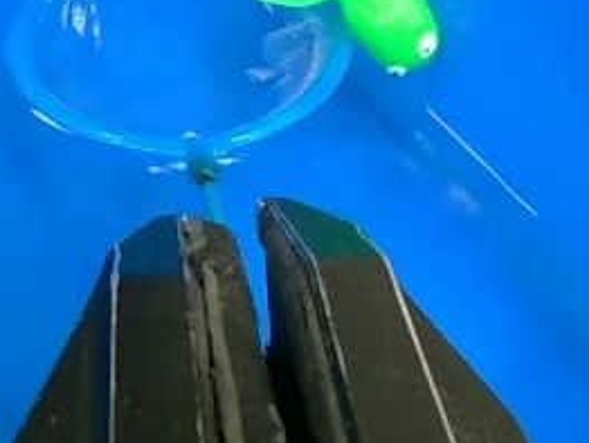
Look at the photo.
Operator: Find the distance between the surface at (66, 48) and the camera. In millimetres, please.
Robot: 188 millimeters
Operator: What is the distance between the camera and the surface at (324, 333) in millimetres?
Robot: 70 millimeters
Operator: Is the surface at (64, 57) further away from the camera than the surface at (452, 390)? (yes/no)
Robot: yes
